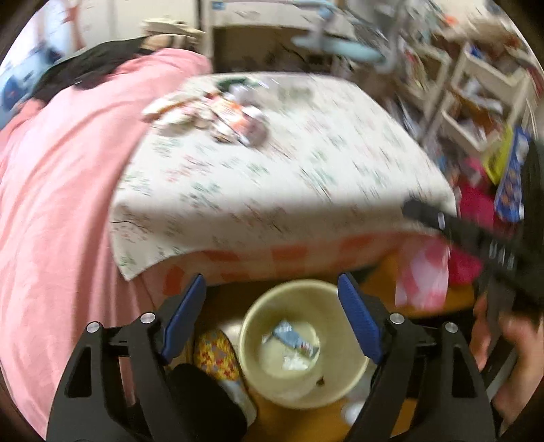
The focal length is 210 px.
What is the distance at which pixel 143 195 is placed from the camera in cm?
20.3

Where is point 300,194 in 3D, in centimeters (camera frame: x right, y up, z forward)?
(3.1, 2.8, 22.3)

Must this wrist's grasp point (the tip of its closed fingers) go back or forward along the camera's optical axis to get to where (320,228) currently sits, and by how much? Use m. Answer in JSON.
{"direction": "forward", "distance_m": 0.125}

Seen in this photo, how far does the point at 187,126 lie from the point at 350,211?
0.886ft

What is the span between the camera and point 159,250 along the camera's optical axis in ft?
0.775

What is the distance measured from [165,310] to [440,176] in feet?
1.289

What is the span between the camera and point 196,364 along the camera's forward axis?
38.9 centimetres

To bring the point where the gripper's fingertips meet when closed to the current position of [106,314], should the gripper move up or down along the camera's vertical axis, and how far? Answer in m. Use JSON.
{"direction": "down", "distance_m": 0.060}

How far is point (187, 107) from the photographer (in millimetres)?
276

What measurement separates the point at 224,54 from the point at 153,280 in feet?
6.134

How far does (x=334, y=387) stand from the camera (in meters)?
0.249

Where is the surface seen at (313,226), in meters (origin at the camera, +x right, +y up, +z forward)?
(0.052, -0.007, 0.252)

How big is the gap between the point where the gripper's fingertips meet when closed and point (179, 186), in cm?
14.9

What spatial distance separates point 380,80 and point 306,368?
131.5 cm

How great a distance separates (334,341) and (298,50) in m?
1.996

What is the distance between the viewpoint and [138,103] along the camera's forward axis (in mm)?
305

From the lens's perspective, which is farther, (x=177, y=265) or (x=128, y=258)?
(x=177, y=265)

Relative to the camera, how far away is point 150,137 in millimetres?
275

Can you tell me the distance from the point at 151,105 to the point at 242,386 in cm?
61.0

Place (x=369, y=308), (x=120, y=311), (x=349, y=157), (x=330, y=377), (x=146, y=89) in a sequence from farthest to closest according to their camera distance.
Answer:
(x=146, y=89), (x=330, y=377), (x=349, y=157), (x=120, y=311), (x=369, y=308)

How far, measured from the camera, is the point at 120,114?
0.261 m

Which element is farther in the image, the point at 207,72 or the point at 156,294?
the point at 207,72

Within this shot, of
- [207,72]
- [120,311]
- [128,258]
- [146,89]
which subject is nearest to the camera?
[120,311]

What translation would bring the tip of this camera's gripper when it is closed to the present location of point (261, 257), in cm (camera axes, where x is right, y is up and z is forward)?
(-1.5, -2.7, 22.5)

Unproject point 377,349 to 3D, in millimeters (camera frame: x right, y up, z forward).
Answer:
(39, -48, 60)

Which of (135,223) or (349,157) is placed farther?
(349,157)

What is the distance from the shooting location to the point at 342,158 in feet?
0.865
